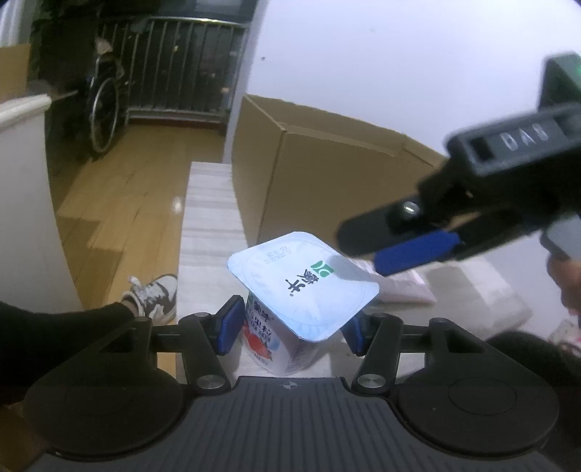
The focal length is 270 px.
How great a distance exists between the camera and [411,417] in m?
0.05

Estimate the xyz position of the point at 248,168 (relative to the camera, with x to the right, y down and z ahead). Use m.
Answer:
(-0.043, -0.073, 0.247)

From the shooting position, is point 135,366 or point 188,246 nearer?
point 135,366

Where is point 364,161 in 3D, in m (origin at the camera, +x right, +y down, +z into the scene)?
(0.053, -0.063, 0.190)

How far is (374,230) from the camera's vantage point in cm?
11.5

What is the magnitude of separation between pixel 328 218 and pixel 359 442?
186 mm

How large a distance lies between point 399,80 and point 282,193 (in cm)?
80.0

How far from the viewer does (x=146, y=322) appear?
8.6 centimetres

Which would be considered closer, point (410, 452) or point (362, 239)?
point (410, 452)

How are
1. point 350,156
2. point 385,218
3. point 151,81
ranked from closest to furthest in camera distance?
point 385,218, point 350,156, point 151,81

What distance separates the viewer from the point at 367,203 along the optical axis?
0.721ft

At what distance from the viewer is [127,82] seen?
62.01 inches

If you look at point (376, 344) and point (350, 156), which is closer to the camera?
point (376, 344)

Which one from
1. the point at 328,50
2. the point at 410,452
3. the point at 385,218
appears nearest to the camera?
the point at 410,452

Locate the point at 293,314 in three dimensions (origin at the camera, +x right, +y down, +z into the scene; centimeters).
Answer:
(0.0, 2.8, 10.5)

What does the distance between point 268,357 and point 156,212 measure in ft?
3.52

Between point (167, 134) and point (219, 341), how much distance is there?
2.14m

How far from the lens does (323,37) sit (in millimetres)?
670

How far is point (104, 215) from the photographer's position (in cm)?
91.9

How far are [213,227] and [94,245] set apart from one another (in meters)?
0.83

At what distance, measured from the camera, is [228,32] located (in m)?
1.59

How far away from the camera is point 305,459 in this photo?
0.04 m

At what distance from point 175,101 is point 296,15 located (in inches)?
64.62
